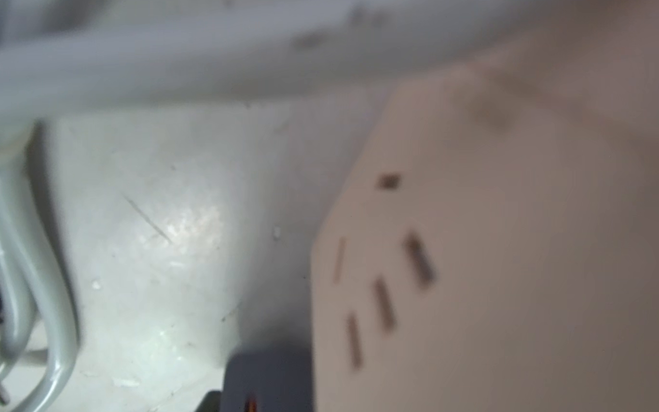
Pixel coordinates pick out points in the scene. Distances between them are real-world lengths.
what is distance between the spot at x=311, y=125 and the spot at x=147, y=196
roughly 3.9 centimetres
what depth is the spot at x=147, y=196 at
Somewhere near 6.7 centimetres.
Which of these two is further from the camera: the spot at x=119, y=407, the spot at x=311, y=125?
The spot at x=119, y=407 is more distant.
